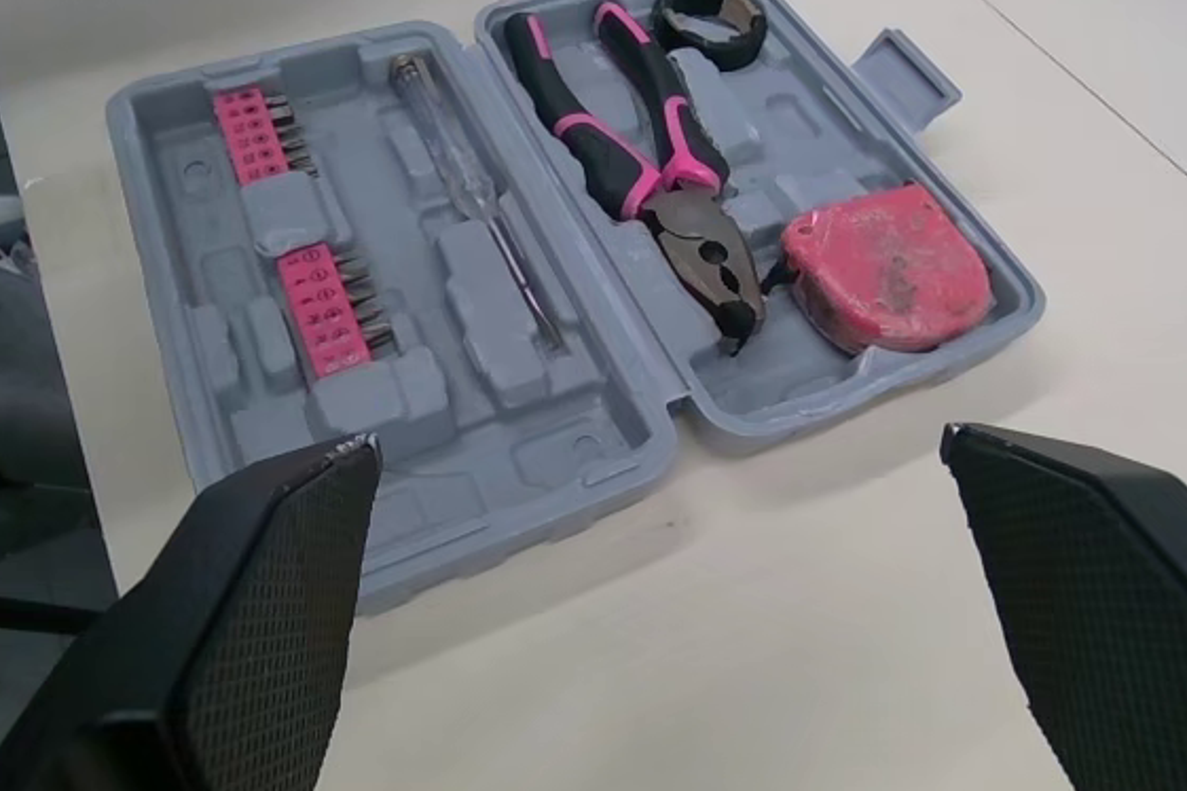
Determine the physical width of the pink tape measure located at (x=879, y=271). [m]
approximately 0.059 meters
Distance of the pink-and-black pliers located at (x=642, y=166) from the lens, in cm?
approximately 27.3 centimeters
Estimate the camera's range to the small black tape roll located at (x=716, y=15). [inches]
approximately 13.4 inches
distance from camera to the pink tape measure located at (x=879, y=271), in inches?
approximately 10.0 inches
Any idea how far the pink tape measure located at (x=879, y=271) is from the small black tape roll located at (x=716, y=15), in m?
approximately 0.148 meters
